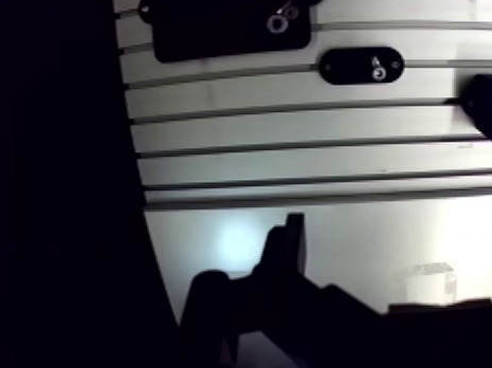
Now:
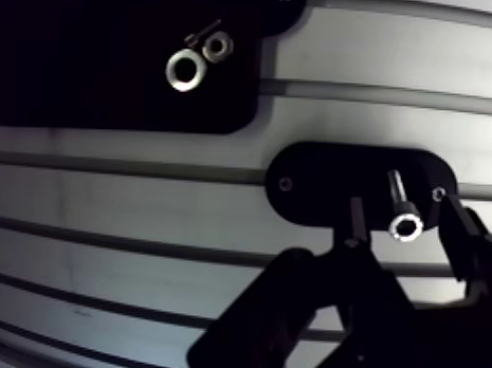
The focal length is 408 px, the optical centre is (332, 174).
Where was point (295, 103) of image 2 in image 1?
[327, 32]
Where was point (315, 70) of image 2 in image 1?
[335, 17]
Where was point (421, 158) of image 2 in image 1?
[386, 50]
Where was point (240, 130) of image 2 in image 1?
[305, 47]
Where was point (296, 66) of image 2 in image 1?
[326, 17]
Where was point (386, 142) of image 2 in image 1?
[370, 45]
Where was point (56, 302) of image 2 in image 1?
[203, 157]
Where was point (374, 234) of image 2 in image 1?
[370, 87]
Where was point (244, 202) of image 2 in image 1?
[309, 79]
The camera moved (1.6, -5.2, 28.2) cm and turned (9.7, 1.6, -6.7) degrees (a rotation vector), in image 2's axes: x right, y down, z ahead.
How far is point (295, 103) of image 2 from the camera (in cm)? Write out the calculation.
Match in image 1: (327, 32)
Lens distortion: too large to triangulate
Depth by eye ≈ 21.7 cm
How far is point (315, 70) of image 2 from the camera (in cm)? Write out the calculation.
Match in image 1: (335, 17)
Lens distortion: too large to triangulate
Depth by eye ≈ 21.3 cm
